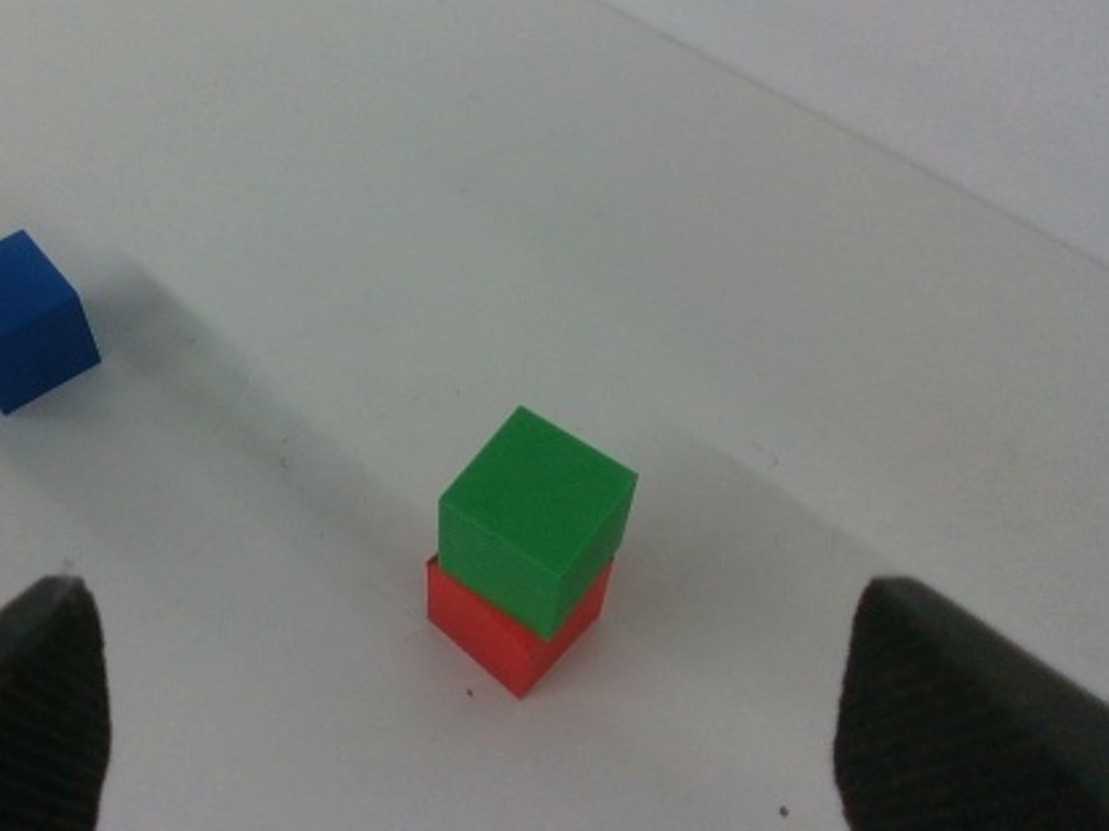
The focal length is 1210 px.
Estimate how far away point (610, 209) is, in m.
0.619
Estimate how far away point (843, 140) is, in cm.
64.5
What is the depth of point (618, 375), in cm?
55.8
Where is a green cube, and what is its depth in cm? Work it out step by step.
Position in the image: (535, 501)
Opposite edges: (479, 595), (582, 445)
Size in the image = √((582 − 479)² + (595 − 445)²) = 182 px
Real size ≈ 6.6 cm
Depth = focal length × real size ÷ size in the image = 1210 × 6.6 ÷ 182 = 43.9 cm
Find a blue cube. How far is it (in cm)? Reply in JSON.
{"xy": [1, 295], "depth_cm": 52.6}
